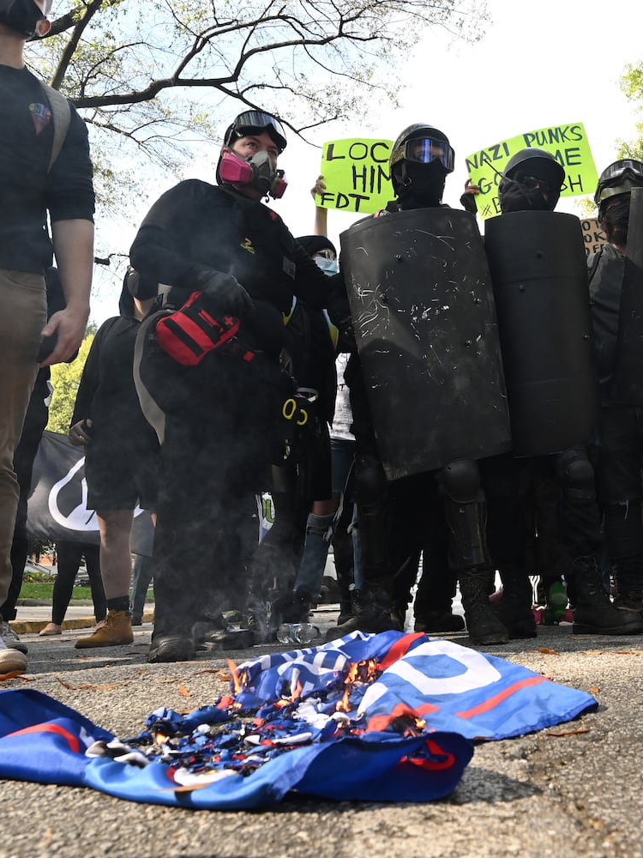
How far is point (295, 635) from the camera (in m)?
3.93
